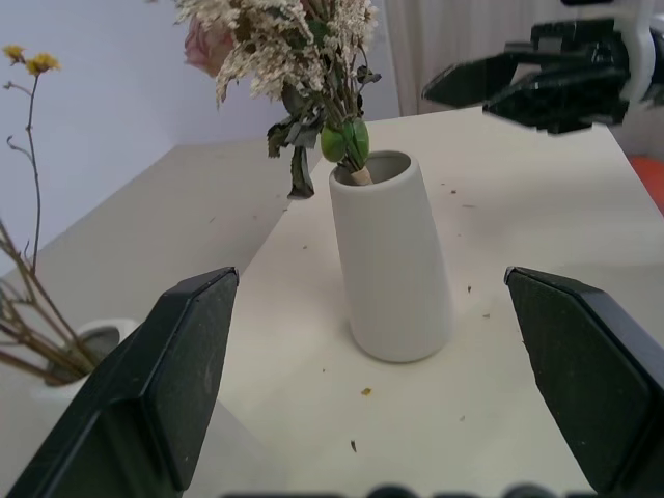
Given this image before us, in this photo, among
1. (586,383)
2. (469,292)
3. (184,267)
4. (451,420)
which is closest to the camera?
(586,383)

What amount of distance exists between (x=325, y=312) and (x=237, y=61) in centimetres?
22.1

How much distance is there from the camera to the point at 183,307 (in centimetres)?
7.5

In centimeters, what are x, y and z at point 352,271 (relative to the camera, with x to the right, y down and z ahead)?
(1.2, 1.2, 26.3)

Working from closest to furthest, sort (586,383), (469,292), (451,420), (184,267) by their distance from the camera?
1. (586,383)
2. (451,420)
3. (469,292)
4. (184,267)

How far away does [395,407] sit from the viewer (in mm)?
269

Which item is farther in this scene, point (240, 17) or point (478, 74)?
point (478, 74)

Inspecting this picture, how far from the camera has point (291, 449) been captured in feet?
0.862

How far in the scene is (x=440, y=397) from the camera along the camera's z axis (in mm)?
267

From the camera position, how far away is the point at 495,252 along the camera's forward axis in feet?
1.207

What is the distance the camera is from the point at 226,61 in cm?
19.5

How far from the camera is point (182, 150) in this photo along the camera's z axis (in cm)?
88.6

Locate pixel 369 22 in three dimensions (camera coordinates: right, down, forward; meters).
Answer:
(0.021, -0.131, 0.228)

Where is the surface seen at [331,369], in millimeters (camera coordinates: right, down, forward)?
(-1, 88, 307)

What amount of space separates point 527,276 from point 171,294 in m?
0.077

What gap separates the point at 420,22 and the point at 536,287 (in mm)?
1415

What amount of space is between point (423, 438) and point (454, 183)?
0.322m

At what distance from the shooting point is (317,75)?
8.31 inches

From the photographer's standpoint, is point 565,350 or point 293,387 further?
point 293,387

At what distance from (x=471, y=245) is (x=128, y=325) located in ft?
1.006

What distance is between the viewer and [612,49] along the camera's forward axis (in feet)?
0.762

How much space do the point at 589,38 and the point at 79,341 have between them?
0.317 metres

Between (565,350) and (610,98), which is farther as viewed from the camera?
(610,98)
